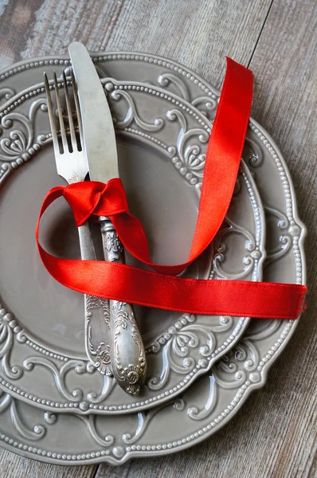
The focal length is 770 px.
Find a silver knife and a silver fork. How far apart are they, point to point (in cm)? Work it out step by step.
Silver knife: at (111, 242), depth ≈ 51.9 cm
Silver fork: at (77, 173), depth ≈ 52.8 cm
Difference in the image plane ≈ 5.3 cm
Depth difference = 52.8 - 51.9 = 0.9 cm
Straight-line distance = sqrt(difference in the image plane^2 + depth difference^2) = sqrt(5.3^2 + 0.9^2) = 5.4 cm
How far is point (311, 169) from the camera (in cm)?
57.0
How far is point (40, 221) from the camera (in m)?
0.536
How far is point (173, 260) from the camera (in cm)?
53.9
